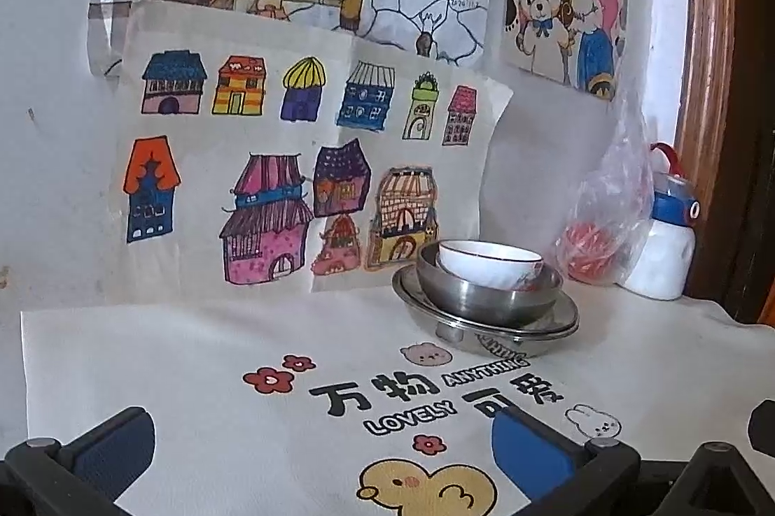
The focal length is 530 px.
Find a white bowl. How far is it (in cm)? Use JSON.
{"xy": [498, 266], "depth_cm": 38.4}
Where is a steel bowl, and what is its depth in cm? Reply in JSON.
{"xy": [455, 294], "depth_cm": 39.0}
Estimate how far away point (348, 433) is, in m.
0.29
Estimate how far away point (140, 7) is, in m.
0.32
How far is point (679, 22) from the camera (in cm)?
57.1
